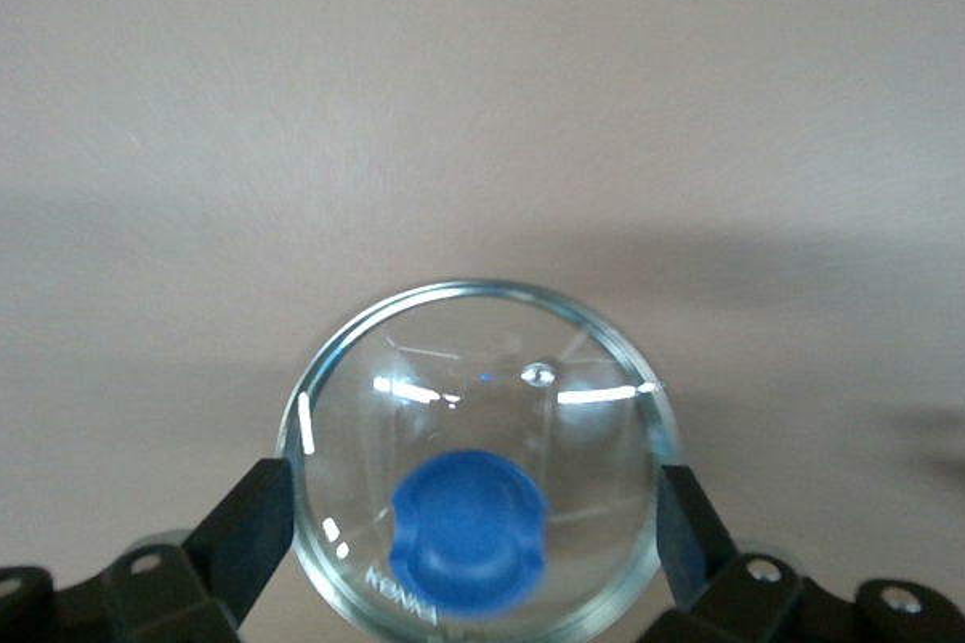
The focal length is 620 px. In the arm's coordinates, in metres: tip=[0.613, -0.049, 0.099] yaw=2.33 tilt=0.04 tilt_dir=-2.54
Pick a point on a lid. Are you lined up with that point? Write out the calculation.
Lid: at (478, 353)
Where the gripper would land: (489, 399)
Error right in the picture: about -0.005 m
Error up in the picture: about 0.020 m
Picture right, in the arm's axes = (cos(yaw), sin(yaw)) = (cos(2.33), sin(2.33)) = (-0.688, 0.725)
Picture up, in the arm's axes = (-sin(yaw), cos(yaw)) = (-0.725, -0.688)
Move = error right * picture right + error up * picture up = -0.005 * (-0.688, 0.725) + 0.020 * (-0.725, -0.688) = (-0.011, -0.017) m
Target = tip + move = (0.613, -0.049) + (-0.011, -0.017) = (0.602, -0.066) m
Length of the move = sqrt((-0.011)^2 + (-0.017)^2) = 0.02025 m
Lined up (within 0.02 m)? 0.02025 >= 0.02, so no
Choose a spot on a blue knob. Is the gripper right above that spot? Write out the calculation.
Blue knob: at (472, 531)
Where the gripper would land: (489, 399)
Error right in the picture: about -0.005 m
Error up in the picture: about -0.033 m
Picture right, in the arm's axes = (cos(yaw), sin(yaw)) = (cos(2.33), sin(2.33)) = (-0.688, 0.725)
Picture up, in the arm's axes = (-sin(yaw), cos(yaw)) = (-0.725, -0.688)
Move = error right * picture right + error up * picture up = -0.005 * (-0.688, 0.725) + (-0.033) * (-0.725, -0.688) = (0.027, 0.019) m
Target = tip + move = (0.613, -0.049) + (0.027, 0.019) = (0.640, -0.030) m
Length of the move = sqrt(0.027^2 + 0.019^2) = 0.033 m
Lined up (within 0.02 m)? 0.033 >= 0.02, so no
